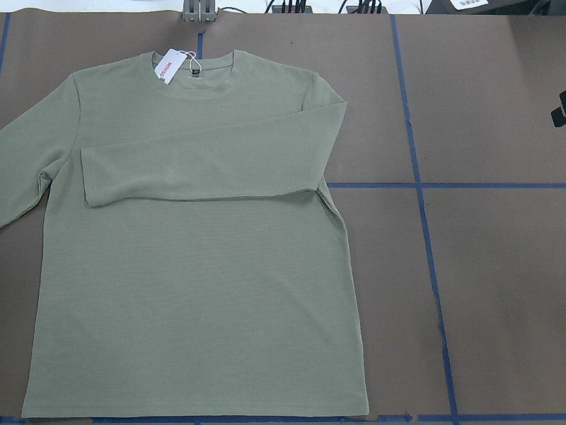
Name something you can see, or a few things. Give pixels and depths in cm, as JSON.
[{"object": "aluminium frame post", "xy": [199, 6], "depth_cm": 99.0}, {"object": "white hang tag", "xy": [171, 62], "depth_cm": 98.4}]
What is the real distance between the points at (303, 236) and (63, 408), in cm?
48.0
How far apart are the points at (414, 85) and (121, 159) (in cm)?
59.3
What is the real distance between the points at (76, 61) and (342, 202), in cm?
59.2
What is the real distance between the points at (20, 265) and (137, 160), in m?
0.28
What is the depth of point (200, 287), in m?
0.83
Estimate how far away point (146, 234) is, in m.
0.86
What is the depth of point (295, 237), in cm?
86.0
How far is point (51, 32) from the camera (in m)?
1.02
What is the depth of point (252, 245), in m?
0.85
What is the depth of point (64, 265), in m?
0.84
